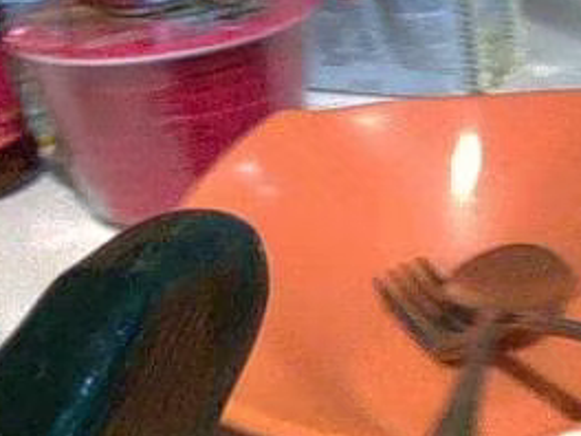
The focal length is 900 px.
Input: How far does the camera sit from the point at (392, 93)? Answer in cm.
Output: That's 50.4 cm.
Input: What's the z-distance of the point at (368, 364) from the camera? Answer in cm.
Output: The point at (368, 364) sits about 28.4 cm away.
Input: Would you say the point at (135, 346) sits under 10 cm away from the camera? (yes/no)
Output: Yes.
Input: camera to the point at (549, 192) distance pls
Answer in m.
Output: Roughly 0.315 m.
